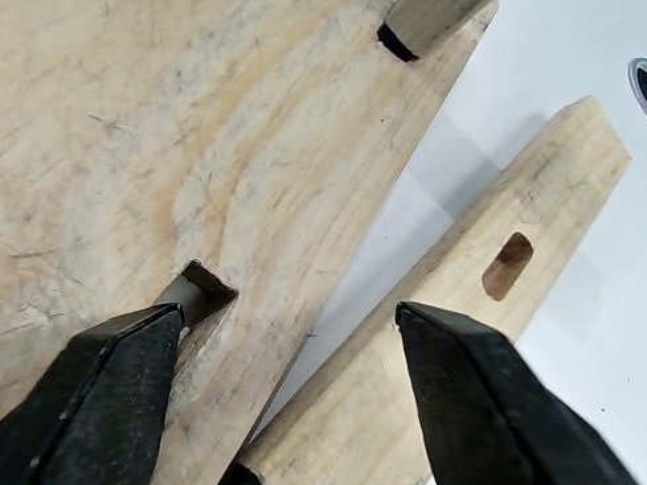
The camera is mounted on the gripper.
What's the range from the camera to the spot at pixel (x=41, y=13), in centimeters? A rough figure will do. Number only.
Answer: 11
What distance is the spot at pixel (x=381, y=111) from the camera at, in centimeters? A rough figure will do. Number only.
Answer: 15
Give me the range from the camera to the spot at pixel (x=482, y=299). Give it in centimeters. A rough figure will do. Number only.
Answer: 14
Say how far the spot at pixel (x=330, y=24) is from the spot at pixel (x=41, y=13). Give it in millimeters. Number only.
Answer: 90
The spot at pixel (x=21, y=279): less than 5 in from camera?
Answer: yes
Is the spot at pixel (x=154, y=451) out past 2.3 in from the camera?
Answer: yes
